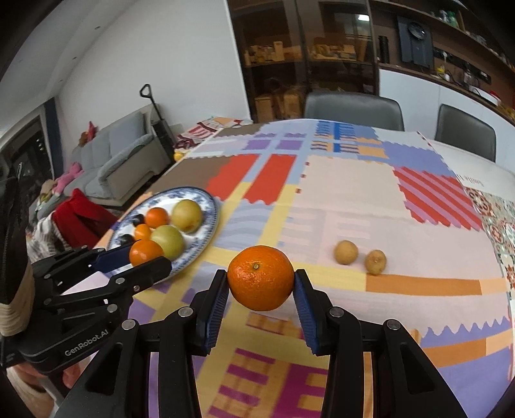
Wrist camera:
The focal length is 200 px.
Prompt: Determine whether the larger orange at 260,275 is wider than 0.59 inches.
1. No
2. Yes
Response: 2

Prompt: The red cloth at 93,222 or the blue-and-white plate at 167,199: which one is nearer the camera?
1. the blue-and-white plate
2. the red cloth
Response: 1

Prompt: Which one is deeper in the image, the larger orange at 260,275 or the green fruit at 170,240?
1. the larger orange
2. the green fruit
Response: 2

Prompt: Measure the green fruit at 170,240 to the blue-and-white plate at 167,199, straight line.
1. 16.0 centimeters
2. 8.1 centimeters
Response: 1

